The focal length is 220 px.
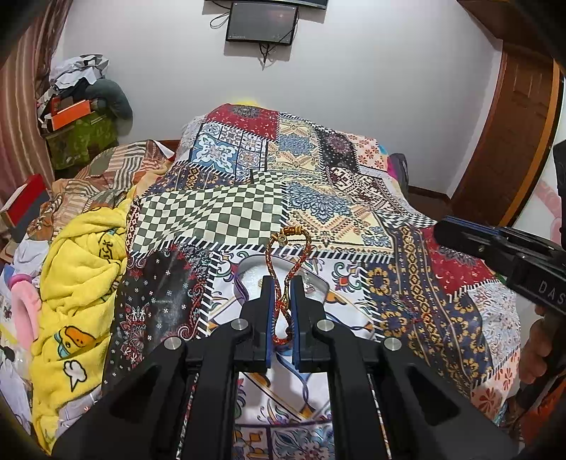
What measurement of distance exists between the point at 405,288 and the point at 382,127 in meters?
1.531

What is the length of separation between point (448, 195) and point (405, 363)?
2527 millimetres

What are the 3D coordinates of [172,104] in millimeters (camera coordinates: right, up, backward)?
(-775, 856, -1183)

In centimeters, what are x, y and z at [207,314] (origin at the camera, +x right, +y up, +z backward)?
(-8.0, -9.2, -20.7)

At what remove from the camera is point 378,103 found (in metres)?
1.283

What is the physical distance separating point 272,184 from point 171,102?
1.353 meters

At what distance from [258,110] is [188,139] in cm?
29.0

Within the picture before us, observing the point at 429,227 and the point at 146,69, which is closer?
the point at 429,227

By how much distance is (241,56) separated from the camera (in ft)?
3.377

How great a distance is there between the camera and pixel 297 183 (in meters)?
0.408

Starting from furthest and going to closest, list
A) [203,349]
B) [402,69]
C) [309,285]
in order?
[402,69] > [309,285] > [203,349]

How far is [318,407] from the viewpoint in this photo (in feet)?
0.478

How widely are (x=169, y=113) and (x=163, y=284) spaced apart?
1.483m

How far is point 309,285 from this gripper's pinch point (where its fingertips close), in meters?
0.106

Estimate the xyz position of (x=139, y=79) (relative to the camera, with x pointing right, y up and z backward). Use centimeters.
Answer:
(-100.2, 102.9, -98.8)

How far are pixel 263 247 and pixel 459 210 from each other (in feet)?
7.315

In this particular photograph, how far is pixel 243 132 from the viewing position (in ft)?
2.040

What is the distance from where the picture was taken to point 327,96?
4.149 feet

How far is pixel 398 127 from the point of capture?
55.63 inches

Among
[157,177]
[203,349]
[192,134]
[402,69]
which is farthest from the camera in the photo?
[402,69]

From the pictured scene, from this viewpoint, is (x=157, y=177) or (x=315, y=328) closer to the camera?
(x=315, y=328)

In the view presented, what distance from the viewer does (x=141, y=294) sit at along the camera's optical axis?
0.787ft

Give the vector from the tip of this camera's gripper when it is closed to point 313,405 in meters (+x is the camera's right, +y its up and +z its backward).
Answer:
(0.027, -0.126, -0.016)

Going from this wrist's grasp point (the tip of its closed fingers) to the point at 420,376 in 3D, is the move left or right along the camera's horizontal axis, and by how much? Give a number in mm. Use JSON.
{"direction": "right", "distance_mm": 44}

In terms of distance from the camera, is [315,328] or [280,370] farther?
[280,370]

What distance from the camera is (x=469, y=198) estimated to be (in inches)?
58.66

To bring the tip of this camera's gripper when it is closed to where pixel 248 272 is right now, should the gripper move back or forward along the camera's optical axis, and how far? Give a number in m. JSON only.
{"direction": "forward", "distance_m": 0.104}
